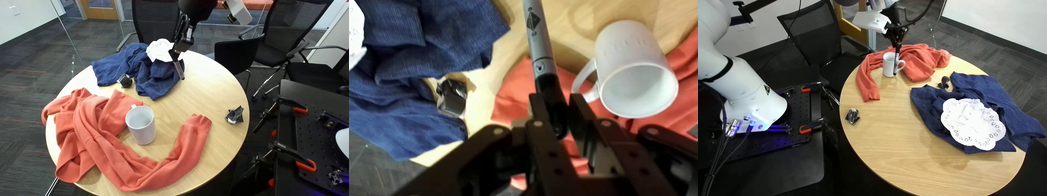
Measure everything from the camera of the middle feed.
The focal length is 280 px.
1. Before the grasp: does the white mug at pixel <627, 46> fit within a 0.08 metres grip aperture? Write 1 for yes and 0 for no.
0
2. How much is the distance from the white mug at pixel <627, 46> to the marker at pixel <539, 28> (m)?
0.186 metres.
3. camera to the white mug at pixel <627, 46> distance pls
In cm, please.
35.0 centimetres.
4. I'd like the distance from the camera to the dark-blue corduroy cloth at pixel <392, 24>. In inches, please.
17.2 inches.
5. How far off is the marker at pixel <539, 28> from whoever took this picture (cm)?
21.5 centimetres.
